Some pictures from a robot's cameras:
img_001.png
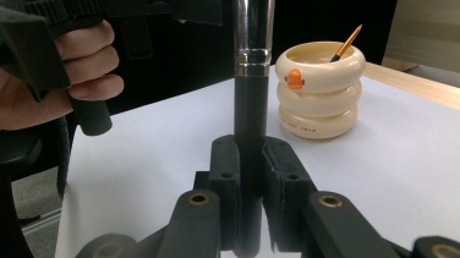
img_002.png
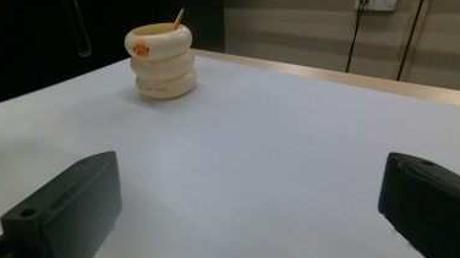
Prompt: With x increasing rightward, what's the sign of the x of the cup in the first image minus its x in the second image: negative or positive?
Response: positive

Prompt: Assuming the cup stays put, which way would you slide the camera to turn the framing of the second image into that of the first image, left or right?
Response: left

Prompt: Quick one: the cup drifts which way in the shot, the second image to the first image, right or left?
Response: right

